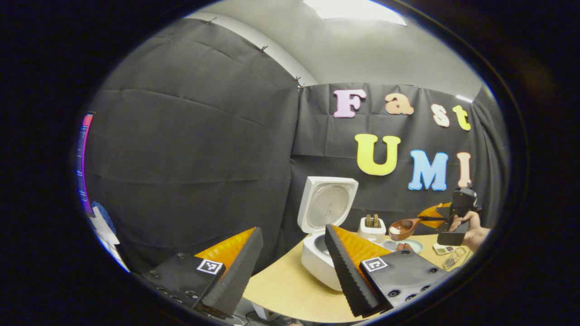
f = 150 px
which nearer the point at 374,141 vs the point at 277,115 - The point at 374,141
3D distance between the point at 325,64 and the point at 205,162 - 3.390 metres
the point at 290,96 distance to camera - 1.331 metres
depth reading for the point at 329,91 - 1.306 metres
extra camera distance the point at 325,64 compared to the point at 205,162 - 1.852 metres
viewer distance to the point at 377,218 - 0.636 metres
range the point at 290,96 to the point at 329,91 - 0.420 metres
